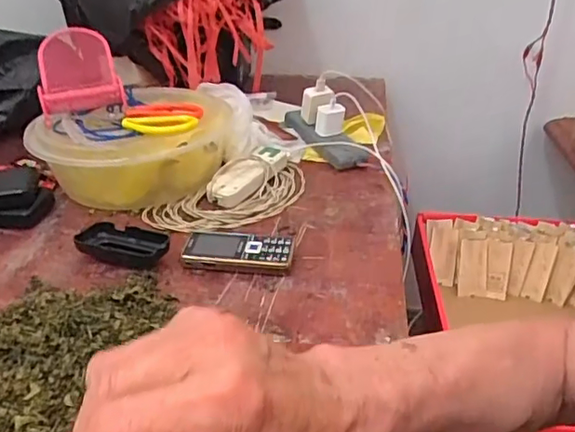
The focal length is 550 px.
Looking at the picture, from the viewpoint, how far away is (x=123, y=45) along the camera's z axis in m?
0.964

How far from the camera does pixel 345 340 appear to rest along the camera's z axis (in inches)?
20.70

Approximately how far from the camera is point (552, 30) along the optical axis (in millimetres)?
1034

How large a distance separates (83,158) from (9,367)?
0.908ft

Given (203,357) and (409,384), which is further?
(409,384)

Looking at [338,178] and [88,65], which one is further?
[88,65]

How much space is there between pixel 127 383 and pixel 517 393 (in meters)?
0.240

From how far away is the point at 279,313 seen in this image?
1.825 ft

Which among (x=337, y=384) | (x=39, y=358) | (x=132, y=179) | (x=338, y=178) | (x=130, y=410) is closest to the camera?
(x=130, y=410)

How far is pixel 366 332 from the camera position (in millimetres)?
529

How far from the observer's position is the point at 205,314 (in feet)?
0.774

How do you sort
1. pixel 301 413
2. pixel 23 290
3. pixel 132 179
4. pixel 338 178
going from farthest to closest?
1. pixel 338 178
2. pixel 132 179
3. pixel 23 290
4. pixel 301 413

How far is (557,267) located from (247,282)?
0.605 metres

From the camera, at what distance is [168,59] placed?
97.5 cm

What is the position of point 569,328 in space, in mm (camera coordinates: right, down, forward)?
(185, 73, 361)

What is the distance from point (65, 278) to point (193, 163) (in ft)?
0.702

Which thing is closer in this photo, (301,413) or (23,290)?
(301,413)

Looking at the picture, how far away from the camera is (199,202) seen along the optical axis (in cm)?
76.5

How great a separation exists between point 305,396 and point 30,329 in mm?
380

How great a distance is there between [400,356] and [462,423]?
0.177ft

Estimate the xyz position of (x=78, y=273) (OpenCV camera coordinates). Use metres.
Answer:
(-0.235, 0.064, 0.621)

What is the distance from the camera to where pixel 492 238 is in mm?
967

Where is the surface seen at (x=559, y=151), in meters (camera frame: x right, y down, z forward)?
(0.609, -0.145, 1.232)
